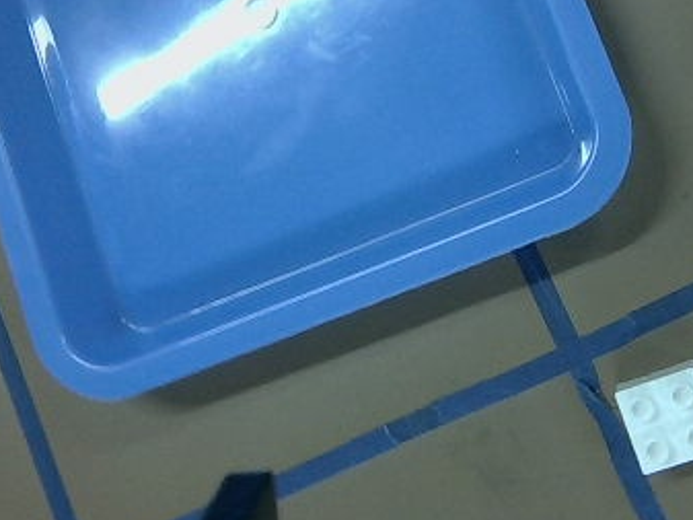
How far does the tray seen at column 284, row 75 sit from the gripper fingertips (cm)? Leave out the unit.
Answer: 29.1
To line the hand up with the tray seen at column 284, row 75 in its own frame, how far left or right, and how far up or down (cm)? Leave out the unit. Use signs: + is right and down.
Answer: -10.3, -6.0
